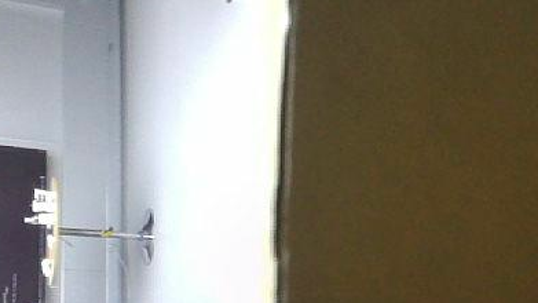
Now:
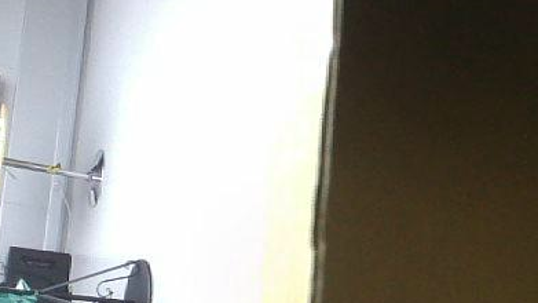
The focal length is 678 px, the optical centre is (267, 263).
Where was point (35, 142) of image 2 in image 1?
[86, 209]
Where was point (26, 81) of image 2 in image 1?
[73, 153]
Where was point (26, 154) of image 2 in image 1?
[80, 222]
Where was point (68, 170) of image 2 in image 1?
[120, 232]
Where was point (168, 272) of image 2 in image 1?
out of view
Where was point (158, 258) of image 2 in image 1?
out of view
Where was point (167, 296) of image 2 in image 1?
out of view
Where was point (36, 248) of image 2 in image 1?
out of view
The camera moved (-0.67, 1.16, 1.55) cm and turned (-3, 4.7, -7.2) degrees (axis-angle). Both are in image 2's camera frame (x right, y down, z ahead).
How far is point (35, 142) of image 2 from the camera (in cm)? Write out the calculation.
Same point in image 1: (86, 209)
Lens distortion: small
With the camera's turn undone = (86, 209) rotated by (3, -4.7, 7.2) degrees = (35, 145)
Parallax in y = 145 - 142 = 3 px, too small to triangulate
Estimated depth ≈ 448.5 cm
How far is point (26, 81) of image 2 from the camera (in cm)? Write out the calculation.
Same point in image 1: (73, 153)
Lens distortion: small
With the camera's turn undone = (73, 153) rotated by (3, -4.7, 7.2) degrees = (27, 85)
Parallax in y = 85 - 81 = 4 px, too small to triangulate
Estimated depth ≈ 446.2 cm
